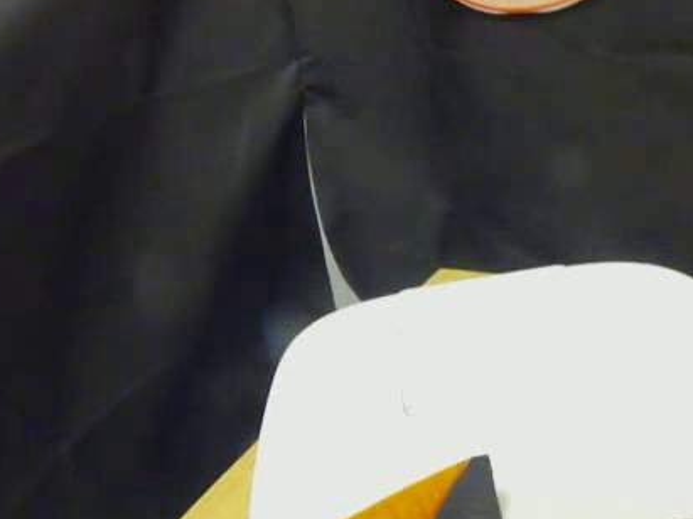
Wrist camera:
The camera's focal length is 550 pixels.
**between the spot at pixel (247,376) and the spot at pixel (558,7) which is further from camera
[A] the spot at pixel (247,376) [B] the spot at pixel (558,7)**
[A]

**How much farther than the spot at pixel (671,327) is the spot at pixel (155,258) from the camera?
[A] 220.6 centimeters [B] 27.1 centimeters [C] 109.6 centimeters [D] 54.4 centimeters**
[D]

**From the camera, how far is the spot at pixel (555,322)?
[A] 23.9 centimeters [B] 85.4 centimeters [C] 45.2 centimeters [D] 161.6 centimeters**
[A]

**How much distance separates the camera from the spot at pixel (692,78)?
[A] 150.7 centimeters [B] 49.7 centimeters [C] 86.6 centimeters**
[B]

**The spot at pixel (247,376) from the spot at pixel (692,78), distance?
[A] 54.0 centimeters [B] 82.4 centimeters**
[B]

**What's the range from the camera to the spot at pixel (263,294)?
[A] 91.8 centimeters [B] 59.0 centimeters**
[A]

